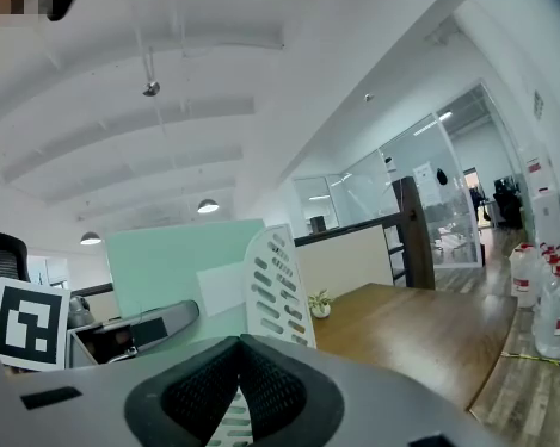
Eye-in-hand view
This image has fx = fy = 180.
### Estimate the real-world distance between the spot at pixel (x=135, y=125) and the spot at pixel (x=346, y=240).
about 3.59 meters

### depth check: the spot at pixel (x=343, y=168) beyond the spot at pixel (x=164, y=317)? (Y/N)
Y

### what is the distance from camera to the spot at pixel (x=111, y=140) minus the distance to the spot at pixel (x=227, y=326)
about 2.10 meters

